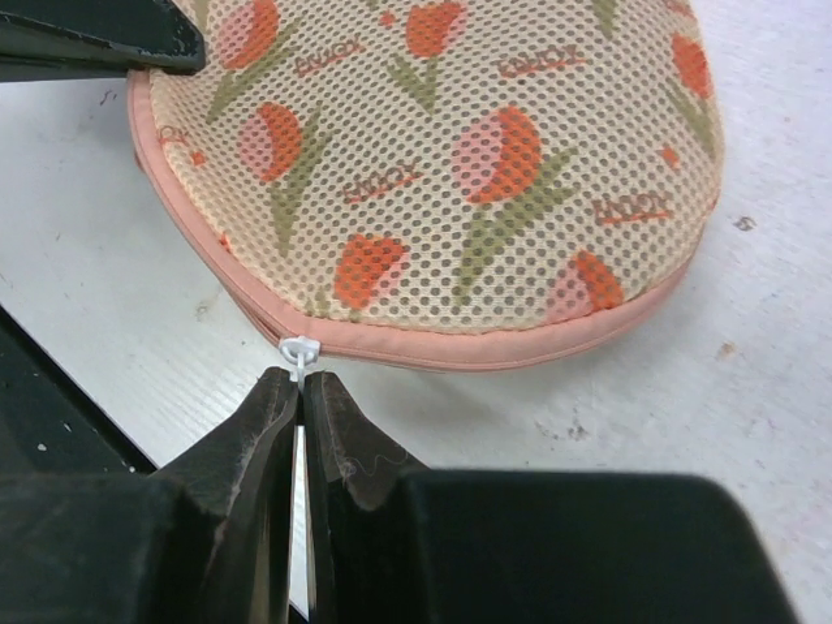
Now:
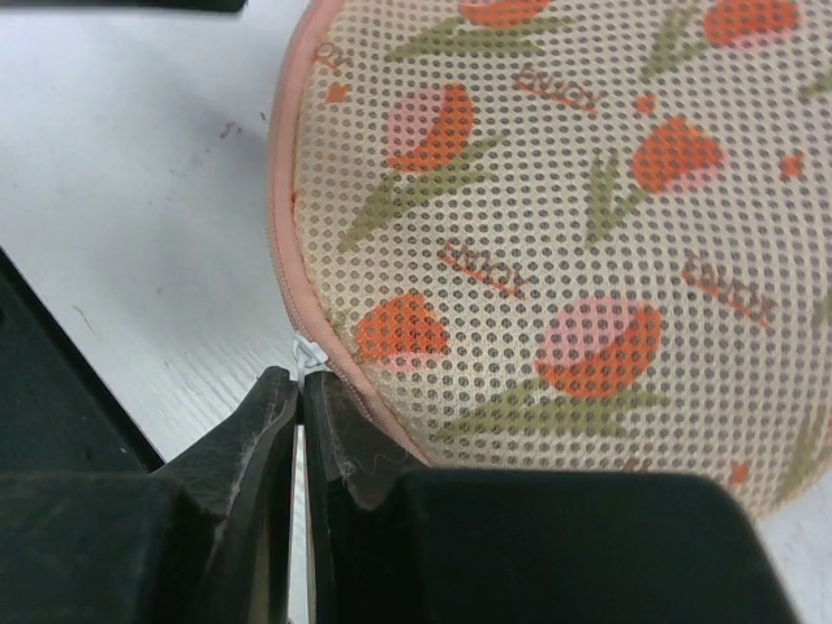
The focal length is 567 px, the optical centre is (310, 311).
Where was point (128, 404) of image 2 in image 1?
[38, 336]
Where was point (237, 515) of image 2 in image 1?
on the gripper
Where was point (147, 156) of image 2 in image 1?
[43, 130]
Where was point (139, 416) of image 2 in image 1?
[48, 343]
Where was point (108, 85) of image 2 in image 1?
hidden
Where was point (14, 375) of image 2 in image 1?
out of view
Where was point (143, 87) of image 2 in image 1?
hidden
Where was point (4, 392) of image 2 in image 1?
out of view
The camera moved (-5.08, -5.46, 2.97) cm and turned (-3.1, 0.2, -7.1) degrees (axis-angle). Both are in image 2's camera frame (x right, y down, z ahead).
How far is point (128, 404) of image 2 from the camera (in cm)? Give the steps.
In image 1: (38, 336)
Lens distortion: small
Without the rotation = (38, 336) rotated by (3.1, -0.2, 7.1) degrees = (36, 271)
Shift in y = 271 - 404 = -133 px
Pixels from centre = 271 - 311 = -40 px
Depth = (focal length * move down - pixels from centre * move ahead) / shift = (567 * (-5.46) - (-40) * 2.97) / (-133) = (-3095.82 - (-118.8)) / (-133) = -2977.02 / (-133) = 22.4 cm
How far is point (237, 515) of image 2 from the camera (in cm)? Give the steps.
In image 1: it moves with the camera, so can't triangulate
Depth ~ 6.2 cm
